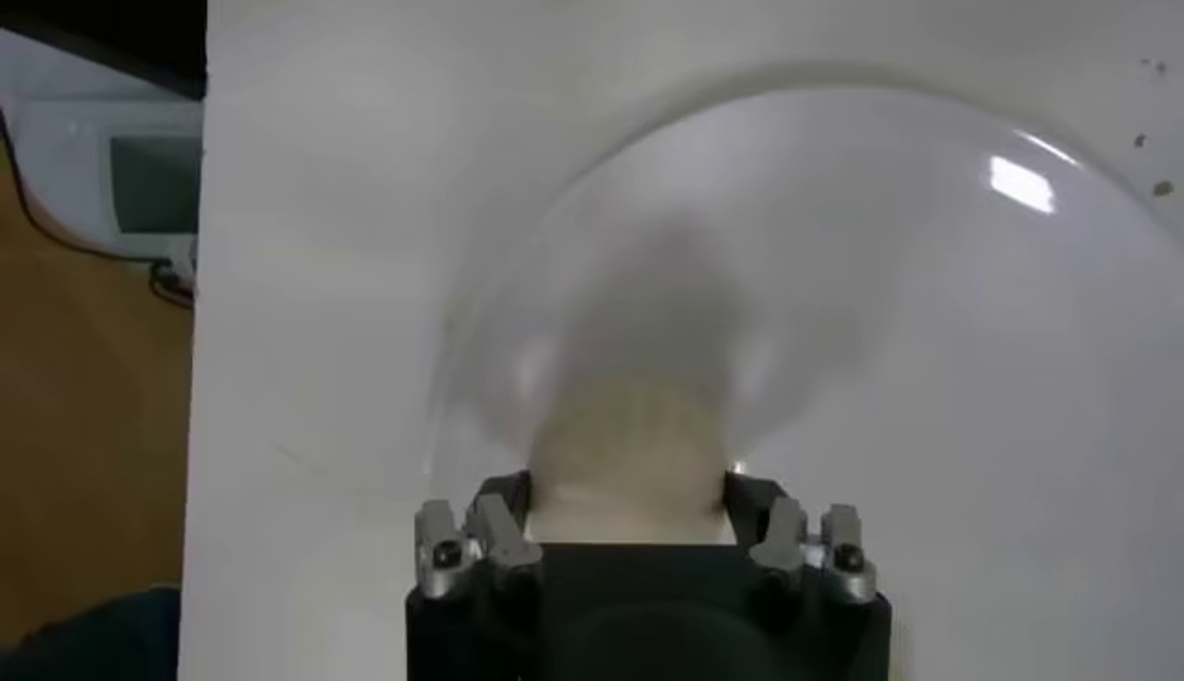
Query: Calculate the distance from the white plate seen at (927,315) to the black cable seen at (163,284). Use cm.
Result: 102.2 cm
